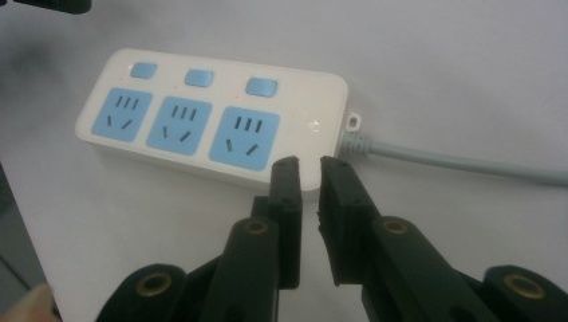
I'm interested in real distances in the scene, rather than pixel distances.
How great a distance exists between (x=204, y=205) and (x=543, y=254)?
0.613ft

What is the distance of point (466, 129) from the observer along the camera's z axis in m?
0.173

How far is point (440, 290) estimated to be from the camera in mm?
50

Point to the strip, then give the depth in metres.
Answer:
(216,121), 0.168 metres

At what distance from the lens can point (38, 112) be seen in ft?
0.766

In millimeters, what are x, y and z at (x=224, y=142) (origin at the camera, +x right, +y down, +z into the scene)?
(-33, -10, 163)

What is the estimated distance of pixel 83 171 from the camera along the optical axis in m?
0.208

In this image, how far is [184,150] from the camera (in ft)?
0.544

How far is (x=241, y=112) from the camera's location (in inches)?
6.60

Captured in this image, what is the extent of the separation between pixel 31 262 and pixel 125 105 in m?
0.125

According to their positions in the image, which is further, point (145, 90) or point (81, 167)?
point (81, 167)

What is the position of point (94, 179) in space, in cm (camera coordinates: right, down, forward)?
(-13.3, 1.3, 20.4)

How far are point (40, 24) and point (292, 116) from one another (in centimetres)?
26.9

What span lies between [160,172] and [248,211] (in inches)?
2.71

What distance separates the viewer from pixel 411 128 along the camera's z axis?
7.05 inches

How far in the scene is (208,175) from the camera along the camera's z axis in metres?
0.176

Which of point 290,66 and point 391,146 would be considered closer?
point 391,146
